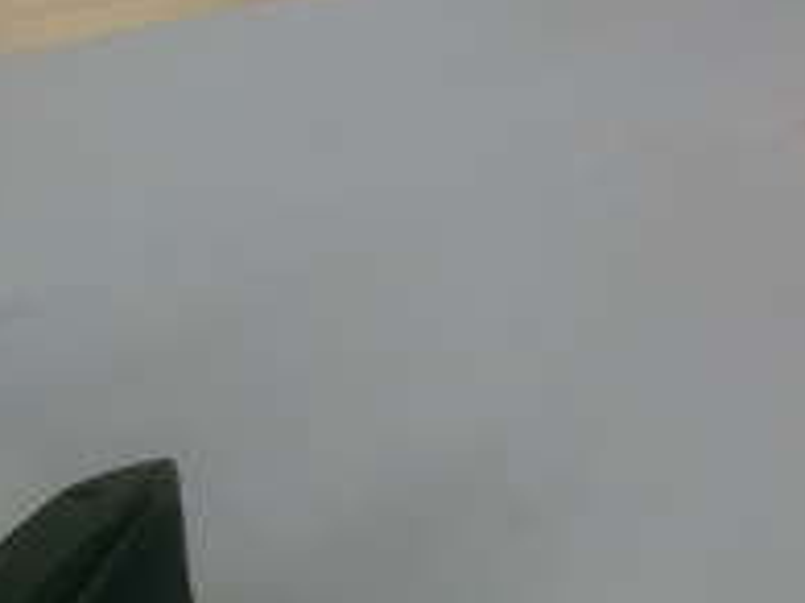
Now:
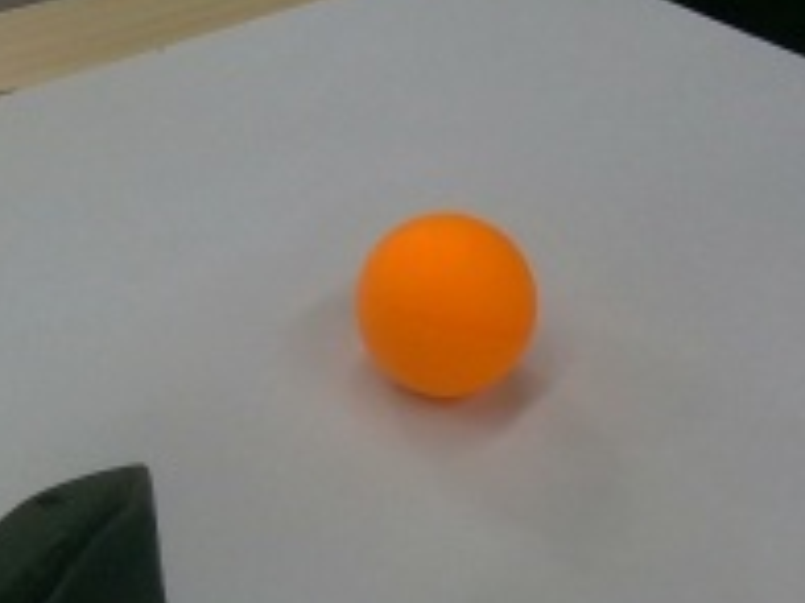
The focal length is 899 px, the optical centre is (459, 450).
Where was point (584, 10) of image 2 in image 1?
out of view
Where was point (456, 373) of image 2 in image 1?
out of view
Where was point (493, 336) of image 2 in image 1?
out of view
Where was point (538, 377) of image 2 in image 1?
out of view
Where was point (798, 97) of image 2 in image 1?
out of view
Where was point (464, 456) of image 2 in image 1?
out of view
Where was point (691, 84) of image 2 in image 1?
out of view
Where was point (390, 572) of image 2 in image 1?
out of view
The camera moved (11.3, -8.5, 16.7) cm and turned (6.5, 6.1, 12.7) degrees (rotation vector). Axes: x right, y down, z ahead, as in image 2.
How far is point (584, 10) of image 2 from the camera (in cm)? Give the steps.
Match in image 1: out of view, so can't triangulate
Depth ~ 37.1 cm
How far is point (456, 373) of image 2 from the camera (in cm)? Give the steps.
Match in image 1: out of view, so can't triangulate
Depth ~ 19.1 cm
